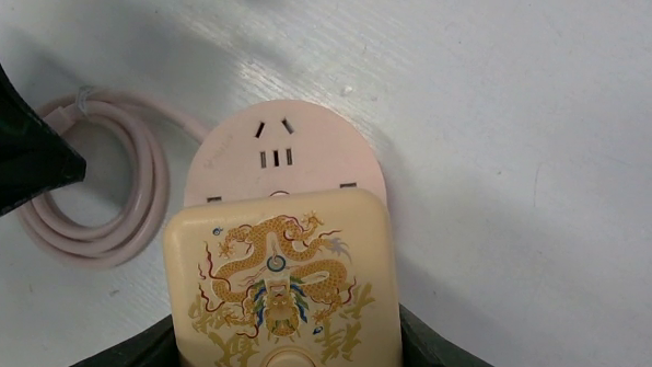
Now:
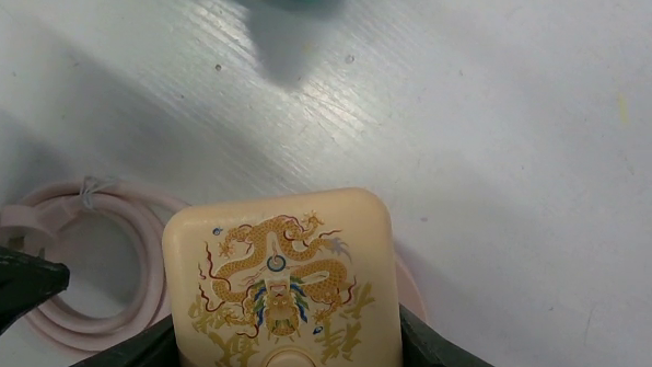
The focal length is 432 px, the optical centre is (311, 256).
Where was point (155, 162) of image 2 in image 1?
[144, 75]
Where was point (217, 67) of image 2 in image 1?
out of view
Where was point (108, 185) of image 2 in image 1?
[102, 93]
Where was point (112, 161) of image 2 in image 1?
[107, 78]
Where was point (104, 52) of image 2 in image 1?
out of view
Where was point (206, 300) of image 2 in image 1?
moved
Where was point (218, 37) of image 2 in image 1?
out of view
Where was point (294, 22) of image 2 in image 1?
out of view
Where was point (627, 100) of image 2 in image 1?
out of view
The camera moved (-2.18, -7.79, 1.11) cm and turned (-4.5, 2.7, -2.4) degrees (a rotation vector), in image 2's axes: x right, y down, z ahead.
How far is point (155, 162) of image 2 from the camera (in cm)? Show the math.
In image 1: (144, 75)
Lens distortion: small
With the camera's turn undone = (144, 75) rotated by (4.5, -2.7, 2.4) degrees = (122, 22)
Shift in y = 22 − 162 = -140 px
Pixels from centre = 22 − 256 = -234 px
Depth = (focal length × move down − pixels from centre × move ahead) ÷ shift = (432 × (-7.79) − (-234) × 1.11) ÷ (-140) = (-3365.28 − (-259.74)) ÷ (-140) = -3105.54 ÷ (-140) = 22.2 cm
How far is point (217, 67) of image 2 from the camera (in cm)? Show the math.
In image 1: out of view, so can't triangulate
Estimated depth ≈ 20.8 cm
